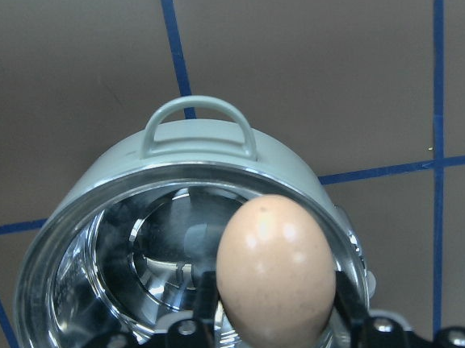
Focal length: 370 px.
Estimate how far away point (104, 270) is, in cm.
32.5
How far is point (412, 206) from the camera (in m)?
0.394
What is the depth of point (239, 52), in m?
0.338
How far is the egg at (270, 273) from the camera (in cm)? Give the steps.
Actual span: about 4.4 cm
Opposite edges: (216, 273), (334, 273)
Span in the image = 334 - 216 = 118 px
Depth = focal length * actual span / span in the image = 370 * 4.4 / 118 = 13.8 cm
